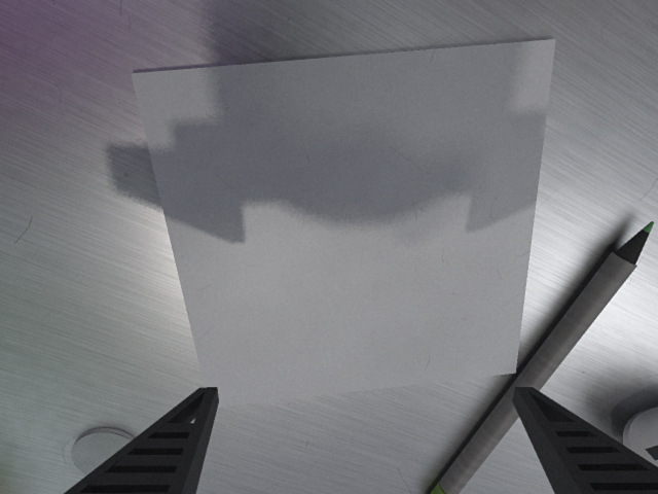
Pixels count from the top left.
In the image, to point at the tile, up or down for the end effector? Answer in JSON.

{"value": "up"}

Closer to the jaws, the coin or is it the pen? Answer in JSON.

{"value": "pen"}

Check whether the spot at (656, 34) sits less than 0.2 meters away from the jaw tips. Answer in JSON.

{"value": true}

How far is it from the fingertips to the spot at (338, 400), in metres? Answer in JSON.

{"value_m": 0.070}

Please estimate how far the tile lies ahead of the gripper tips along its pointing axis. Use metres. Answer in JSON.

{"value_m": 0.049}

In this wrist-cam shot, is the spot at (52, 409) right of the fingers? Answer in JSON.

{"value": false}

